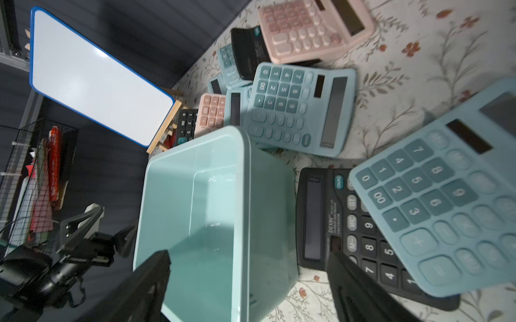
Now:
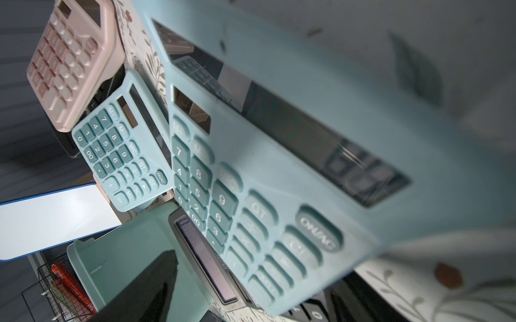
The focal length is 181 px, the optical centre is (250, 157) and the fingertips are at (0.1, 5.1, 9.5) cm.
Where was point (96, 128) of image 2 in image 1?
[285, 76]
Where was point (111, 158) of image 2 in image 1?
[277, 101]
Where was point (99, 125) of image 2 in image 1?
[289, 76]
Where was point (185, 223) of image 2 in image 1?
[313, 182]
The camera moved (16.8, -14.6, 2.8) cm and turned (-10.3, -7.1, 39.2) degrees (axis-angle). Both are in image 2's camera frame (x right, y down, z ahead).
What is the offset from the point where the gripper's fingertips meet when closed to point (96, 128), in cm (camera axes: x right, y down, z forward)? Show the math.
Match in image 1: (285, 76)
Lens distortion: small
Without the rotation = (285, 76) rotated by (10.3, 7.1, -39.2) degrees = (233, 22)
Shift in x = 233 - 96 = 137 px
Pixels from centre = 233 - 250 = -17 px
Depth = (focal length * move right - pixels from centre * move ahead) / shift = (181 * 16.8 - (-17) * 2.8) / 137 = (3040.8 - (-47.6)) / 137 = 3088.4 / 137 = 22.5 cm
Right of the camera ≈ -19.1 cm
Down from the camera ≈ -3.3 cm
Offset = (right, down, depth) - fingertips = (-19.1, -3.3, 22.5) - (0.1, 5.1, 9.5) = (-19.2, -8.4, 13.0) cm
If I closed now, would that point be between the fingertips? no
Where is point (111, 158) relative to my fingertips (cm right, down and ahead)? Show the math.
Match in image 1: (277, 101)
Lens distortion: small
Without the rotation = (277, 101) rotated by (10.3, 7.1, -39.2) degrees = (244, 51)
Shift in x = 244 - 111 = 133 px
Pixels from centre = 244 - 250 = -6 px
Depth = (focal length * move right - pixels from centre * move ahead) / shift = (181 * 16.8 - (-6) * 2.8) / 133 = (3040.8 - (-16.8)) / 133 = 3057.6 / 133 = 23.0 cm
Right of the camera ≈ -17.5 cm
Down from the camera ≈ 0.2 cm
Offset = (right, down, depth) - fingertips = (-17.5, 0.2, 23.0) - (0.1, 5.1, 9.5) = (-17.6, -4.9, 13.5) cm
If I closed now, would that point be between the fingertips? no
